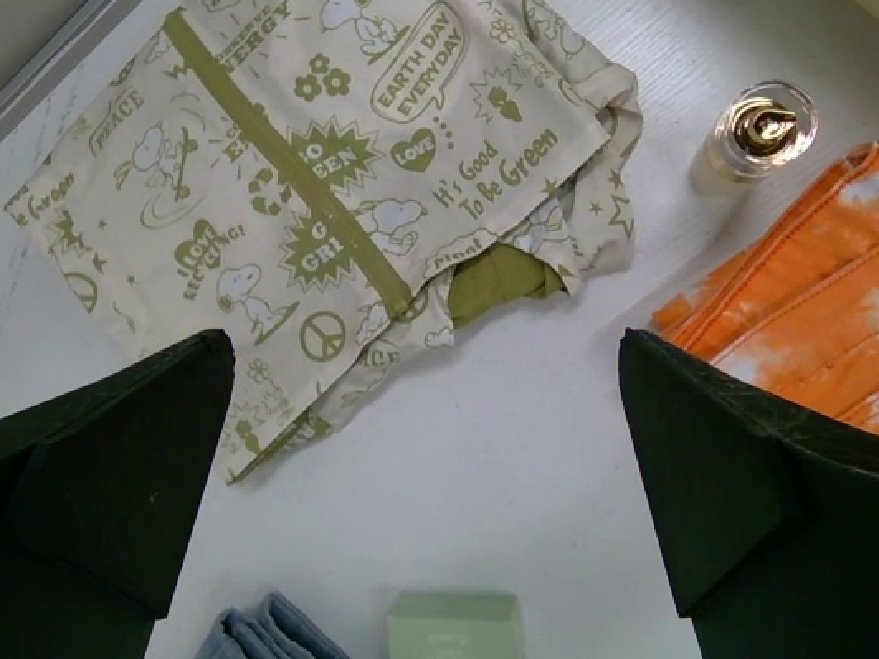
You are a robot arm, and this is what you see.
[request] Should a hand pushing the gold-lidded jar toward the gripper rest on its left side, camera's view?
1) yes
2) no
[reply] 2
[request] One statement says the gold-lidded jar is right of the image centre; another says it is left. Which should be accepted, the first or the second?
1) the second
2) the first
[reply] 2
